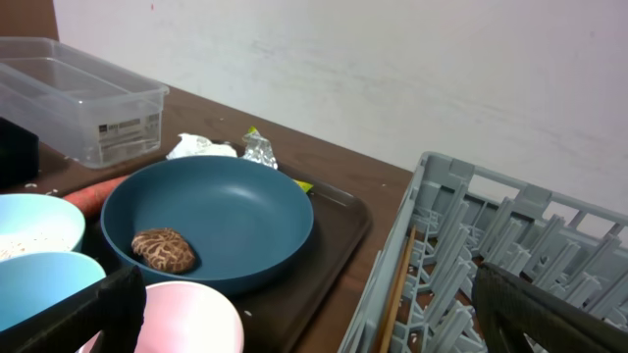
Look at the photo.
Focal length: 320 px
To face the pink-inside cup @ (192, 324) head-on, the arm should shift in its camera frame down.
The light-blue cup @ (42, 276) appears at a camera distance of 191 mm.
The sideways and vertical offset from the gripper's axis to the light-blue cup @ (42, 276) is 163 mm to the left and 64 mm down.
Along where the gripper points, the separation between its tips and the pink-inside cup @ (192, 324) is 52 mm.
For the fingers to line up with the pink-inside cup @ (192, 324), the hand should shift 65 mm to the left.
